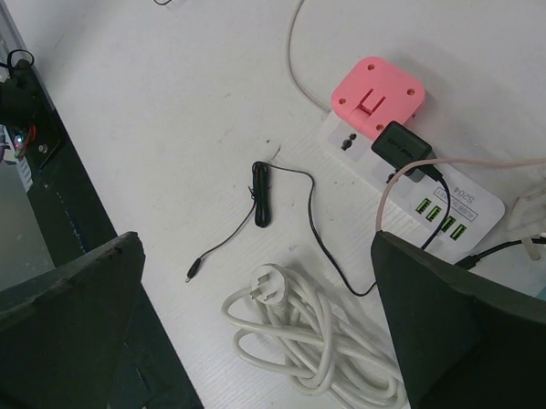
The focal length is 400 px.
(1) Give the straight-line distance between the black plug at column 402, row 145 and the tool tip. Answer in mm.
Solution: 161 mm
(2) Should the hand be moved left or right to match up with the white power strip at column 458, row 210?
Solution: right
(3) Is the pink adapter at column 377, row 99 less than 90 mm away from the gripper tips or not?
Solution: nope
